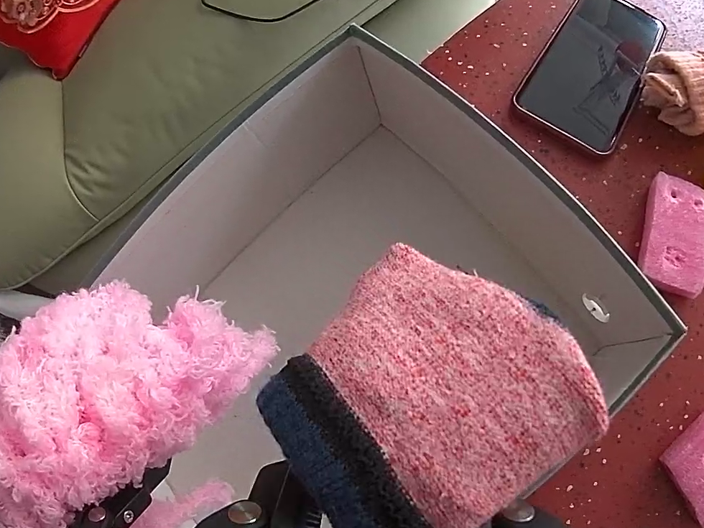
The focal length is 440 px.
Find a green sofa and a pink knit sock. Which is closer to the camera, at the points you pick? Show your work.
Green sofa: at (216, 65), depth ≈ 45.4 cm
Pink knit sock: at (446, 395), depth ≈ 7.6 cm
Compare the depths: 7.6 < 45.4
Closer to the camera: pink knit sock
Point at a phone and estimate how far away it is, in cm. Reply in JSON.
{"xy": [593, 68], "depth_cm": 25.0}
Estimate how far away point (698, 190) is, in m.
0.216
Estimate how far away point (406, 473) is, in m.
0.072
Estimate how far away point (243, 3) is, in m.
0.429
